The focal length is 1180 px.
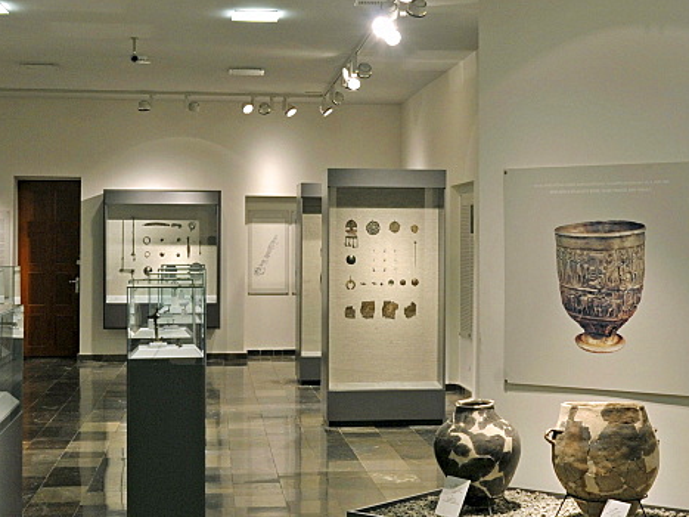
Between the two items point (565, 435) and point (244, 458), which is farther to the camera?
point (244, 458)

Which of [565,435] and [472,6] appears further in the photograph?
[472,6]

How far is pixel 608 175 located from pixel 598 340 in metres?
0.90

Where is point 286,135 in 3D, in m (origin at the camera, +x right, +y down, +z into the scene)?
(-0.85, -1.84, 17.75)

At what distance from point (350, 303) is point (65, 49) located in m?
4.32

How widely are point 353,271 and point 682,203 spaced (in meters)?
5.60

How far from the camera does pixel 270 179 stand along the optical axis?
17700 mm

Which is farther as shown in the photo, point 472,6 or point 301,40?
point 301,40

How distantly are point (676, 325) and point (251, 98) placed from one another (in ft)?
37.6

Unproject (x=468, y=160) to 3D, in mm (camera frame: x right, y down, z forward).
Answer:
(1360, -1076, 12874)

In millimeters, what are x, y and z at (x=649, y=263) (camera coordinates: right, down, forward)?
(1627, 28, 6202)

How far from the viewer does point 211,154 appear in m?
17.6

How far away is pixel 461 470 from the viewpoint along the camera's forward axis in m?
5.86

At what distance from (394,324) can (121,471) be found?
3460 millimetres

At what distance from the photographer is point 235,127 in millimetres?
17584

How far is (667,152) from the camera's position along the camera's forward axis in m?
6.15

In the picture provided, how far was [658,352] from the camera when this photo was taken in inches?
244

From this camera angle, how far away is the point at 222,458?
9452mm

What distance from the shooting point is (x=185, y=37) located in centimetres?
1199

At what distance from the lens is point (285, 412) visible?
12.0 metres

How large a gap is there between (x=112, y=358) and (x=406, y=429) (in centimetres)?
745

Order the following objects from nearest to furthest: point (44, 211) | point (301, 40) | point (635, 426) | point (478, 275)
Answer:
point (635, 426), point (478, 275), point (301, 40), point (44, 211)

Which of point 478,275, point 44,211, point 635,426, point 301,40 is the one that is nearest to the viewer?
point 635,426
